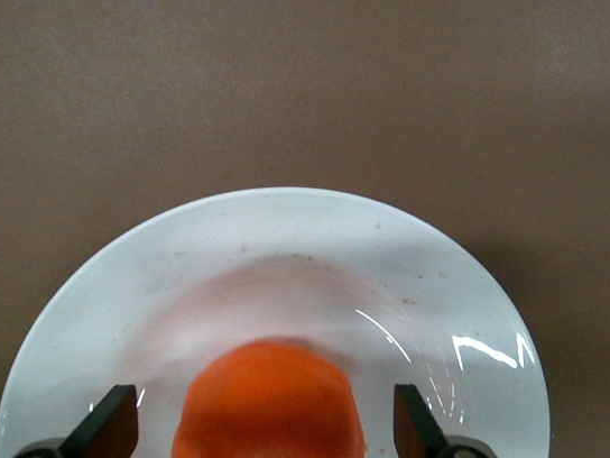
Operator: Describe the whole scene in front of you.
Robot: A round white plate sits on a plain brown surface, with a rounded orange object on it at the bottom of the view. Two dark gripper fingers reach in from the bottom edge, one on each side of the orange object. The plate has some small specks on it and shiny reflections on its right side.
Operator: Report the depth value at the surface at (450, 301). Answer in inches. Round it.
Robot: 7 in
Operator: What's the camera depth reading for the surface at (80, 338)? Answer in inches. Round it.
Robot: 7 in
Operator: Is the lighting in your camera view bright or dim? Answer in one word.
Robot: Dim
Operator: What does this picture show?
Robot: It shows a rounded orange object on a white plate between two dark gripper fingers, against a brown surface.
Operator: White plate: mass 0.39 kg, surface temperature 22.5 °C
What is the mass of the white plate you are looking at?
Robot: The white plate has a mass of 0.39 kg.
